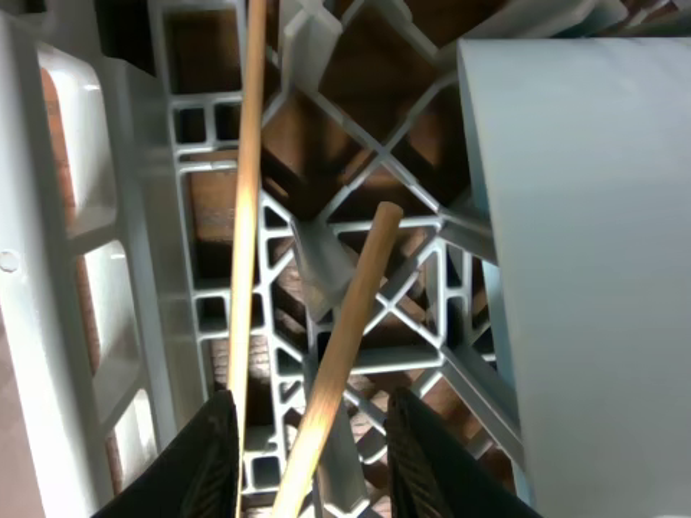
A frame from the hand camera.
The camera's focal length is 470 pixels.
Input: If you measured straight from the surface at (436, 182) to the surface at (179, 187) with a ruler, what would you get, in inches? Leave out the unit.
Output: 3.7
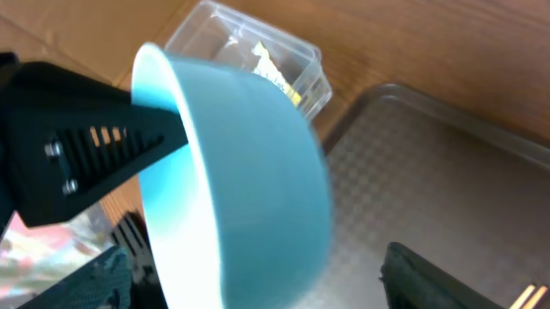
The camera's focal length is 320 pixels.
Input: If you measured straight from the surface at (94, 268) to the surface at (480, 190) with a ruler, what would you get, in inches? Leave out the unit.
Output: 15.8
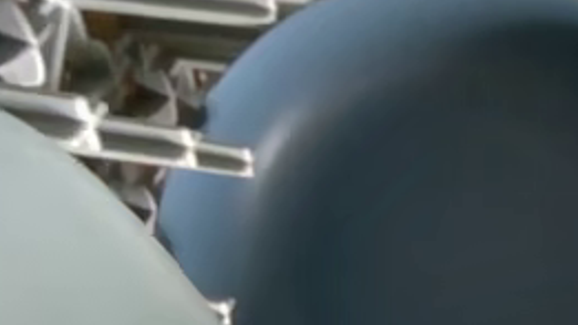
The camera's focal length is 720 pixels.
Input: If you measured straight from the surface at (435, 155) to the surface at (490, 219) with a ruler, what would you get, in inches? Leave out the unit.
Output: 1.3
